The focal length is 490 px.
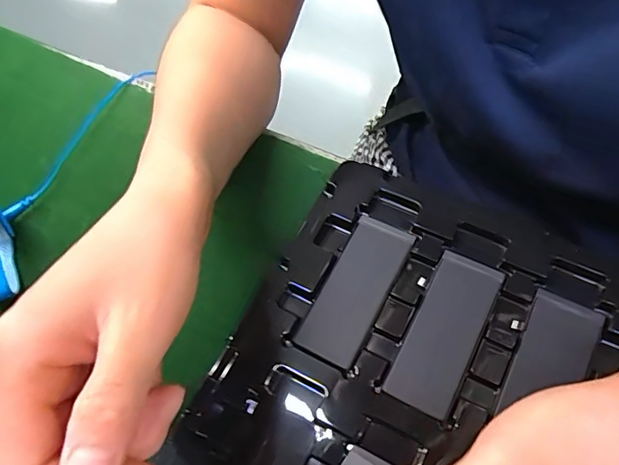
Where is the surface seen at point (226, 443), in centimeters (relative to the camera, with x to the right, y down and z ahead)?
(-4.4, 11.4, 26.8)

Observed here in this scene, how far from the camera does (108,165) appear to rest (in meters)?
0.405

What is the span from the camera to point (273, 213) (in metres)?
0.340

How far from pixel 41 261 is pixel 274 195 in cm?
18.0

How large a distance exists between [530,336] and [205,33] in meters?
0.280

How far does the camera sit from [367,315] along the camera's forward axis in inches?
11.38

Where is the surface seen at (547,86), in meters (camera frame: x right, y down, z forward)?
(0.126, -0.077, 0.253)

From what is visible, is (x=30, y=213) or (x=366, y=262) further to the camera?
(x=30, y=213)

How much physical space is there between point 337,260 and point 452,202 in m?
0.142

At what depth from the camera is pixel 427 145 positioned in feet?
1.335

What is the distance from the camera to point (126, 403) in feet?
0.545

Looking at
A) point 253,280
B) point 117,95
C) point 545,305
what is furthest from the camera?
point 117,95

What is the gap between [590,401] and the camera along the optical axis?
6.24 inches

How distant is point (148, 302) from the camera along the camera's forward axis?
181 millimetres

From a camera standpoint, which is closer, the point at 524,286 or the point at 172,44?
the point at 524,286

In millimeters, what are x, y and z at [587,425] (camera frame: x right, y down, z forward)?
(91, 63, 155)

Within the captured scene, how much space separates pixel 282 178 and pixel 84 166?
0.518ft

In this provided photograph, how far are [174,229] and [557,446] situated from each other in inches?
6.30

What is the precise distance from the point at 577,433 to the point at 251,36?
0.315m

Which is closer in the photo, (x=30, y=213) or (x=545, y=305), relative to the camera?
(x=545, y=305)

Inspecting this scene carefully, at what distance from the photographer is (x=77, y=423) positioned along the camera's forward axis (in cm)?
16.3

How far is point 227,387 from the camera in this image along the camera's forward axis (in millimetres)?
278

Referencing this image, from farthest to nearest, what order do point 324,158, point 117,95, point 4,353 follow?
point 117,95 → point 324,158 → point 4,353
